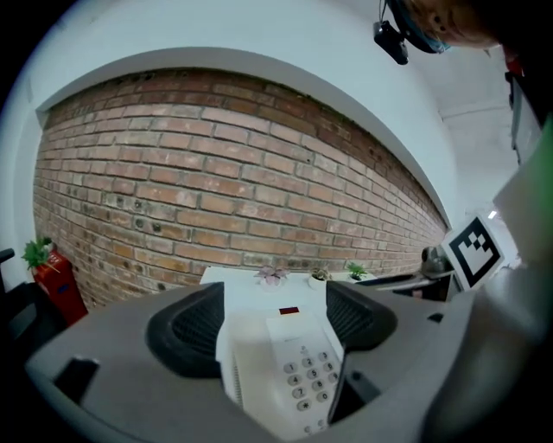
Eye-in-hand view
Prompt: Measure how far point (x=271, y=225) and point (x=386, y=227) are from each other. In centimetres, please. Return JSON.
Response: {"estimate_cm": 69}

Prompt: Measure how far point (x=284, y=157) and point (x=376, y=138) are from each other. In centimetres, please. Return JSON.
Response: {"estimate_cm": 49}

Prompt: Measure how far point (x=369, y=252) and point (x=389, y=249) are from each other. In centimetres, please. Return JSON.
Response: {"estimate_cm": 23}

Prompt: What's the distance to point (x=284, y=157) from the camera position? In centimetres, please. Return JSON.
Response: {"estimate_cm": 42}

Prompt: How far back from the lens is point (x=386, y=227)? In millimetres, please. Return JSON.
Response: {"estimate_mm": 637}

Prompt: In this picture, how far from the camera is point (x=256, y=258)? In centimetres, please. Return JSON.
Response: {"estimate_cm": 44}

